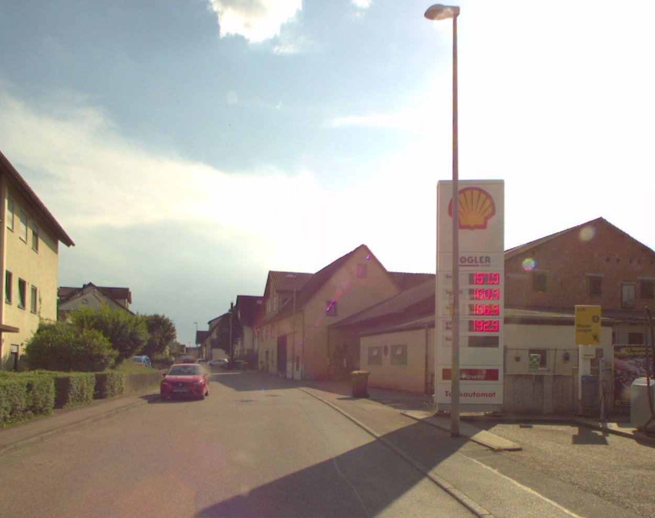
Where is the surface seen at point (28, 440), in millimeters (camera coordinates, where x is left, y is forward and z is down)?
(5556, 8534, 3254)

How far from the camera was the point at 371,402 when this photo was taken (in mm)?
18269

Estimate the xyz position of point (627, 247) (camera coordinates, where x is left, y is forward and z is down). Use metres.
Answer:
(-18.48, 34.03, -0.41)

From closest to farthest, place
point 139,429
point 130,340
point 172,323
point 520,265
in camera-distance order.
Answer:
1. point 139,429
2. point 130,340
3. point 520,265
4. point 172,323

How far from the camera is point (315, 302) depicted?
40802 mm

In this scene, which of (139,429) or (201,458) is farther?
(139,429)

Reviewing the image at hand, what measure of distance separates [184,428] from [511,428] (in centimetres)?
733

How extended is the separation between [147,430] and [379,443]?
17.3ft

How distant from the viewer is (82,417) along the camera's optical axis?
12151mm

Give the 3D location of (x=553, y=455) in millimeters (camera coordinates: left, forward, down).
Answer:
(-3453, 7654, 2968)

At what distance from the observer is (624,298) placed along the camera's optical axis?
33.3 metres

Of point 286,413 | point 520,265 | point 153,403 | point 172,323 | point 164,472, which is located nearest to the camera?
point 164,472

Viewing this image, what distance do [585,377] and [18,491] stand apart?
42.2ft

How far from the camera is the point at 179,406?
54.8 ft

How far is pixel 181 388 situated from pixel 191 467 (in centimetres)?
1263

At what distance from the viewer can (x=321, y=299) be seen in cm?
4099

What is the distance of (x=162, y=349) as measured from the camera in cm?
5095

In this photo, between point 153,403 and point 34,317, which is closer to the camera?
point 153,403

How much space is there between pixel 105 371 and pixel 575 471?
56.8 feet

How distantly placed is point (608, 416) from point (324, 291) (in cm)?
2905

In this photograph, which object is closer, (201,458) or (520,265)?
(201,458)

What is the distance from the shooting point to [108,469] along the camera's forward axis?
6628 mm

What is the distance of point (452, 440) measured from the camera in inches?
346
